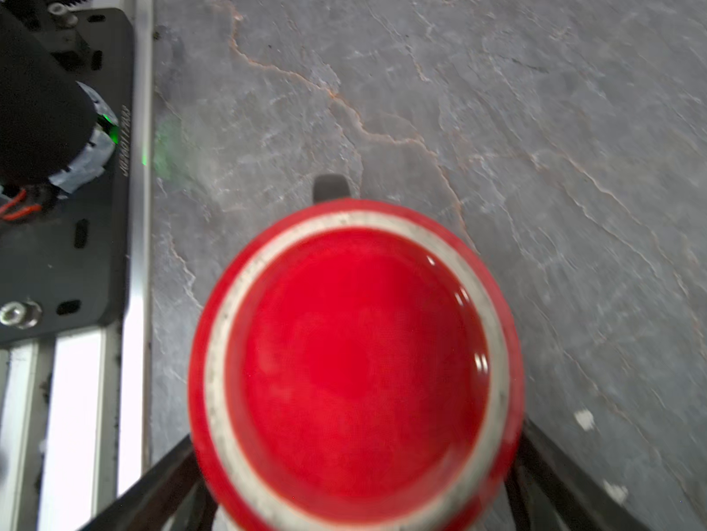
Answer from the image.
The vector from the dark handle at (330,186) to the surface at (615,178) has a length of 18.3 centimeters.
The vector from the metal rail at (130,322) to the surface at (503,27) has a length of 31.0 centimeters.
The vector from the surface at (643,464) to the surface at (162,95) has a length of 33.0 centimeters.
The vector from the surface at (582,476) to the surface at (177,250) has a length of 18.6 centimeters.
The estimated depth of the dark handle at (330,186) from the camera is 18.0 centimeters.
